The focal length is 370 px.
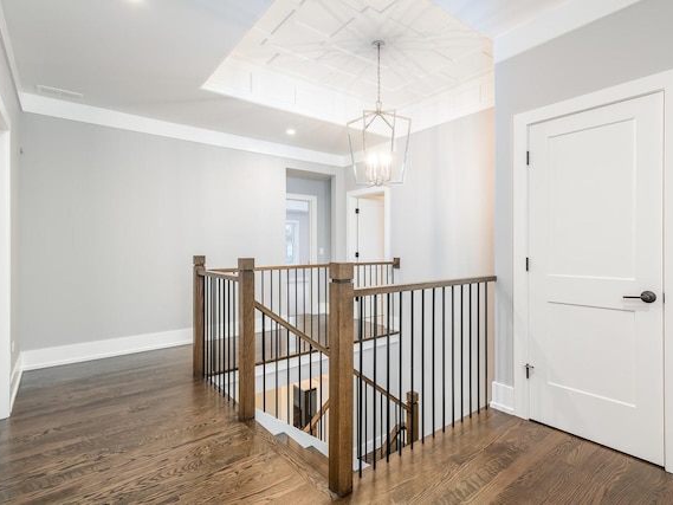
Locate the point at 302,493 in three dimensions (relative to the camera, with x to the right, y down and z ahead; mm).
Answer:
(-164, 1170, 1780)

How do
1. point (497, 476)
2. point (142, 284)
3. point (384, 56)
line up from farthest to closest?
point (142, 284) → point (384, 56) → point (497, 476)

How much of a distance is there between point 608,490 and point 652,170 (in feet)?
5.59

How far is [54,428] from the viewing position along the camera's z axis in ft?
8.04

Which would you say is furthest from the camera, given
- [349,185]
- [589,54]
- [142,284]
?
[349,185]

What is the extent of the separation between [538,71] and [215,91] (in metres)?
2.83

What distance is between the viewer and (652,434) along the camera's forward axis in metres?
1.99

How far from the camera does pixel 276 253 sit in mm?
5273

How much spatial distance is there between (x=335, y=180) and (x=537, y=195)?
12.5 feet

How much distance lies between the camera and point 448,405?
433cm

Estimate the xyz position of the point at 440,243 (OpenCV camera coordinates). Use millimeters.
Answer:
(1286, -117, 4465)

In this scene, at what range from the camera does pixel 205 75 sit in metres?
3.26

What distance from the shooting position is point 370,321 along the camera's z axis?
5.74 meters

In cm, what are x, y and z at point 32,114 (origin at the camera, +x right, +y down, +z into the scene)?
(-297, -135, 366)

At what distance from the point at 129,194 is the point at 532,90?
13.4 ft

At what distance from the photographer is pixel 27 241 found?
365cm

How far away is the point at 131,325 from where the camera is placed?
418 cm

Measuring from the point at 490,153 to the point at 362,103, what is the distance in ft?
5.70

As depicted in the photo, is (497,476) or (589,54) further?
(589,54)

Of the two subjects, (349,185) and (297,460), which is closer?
(297,460)

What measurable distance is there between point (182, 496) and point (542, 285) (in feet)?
8.05

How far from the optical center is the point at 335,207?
19.7 feet

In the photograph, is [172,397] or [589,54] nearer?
[589,54]
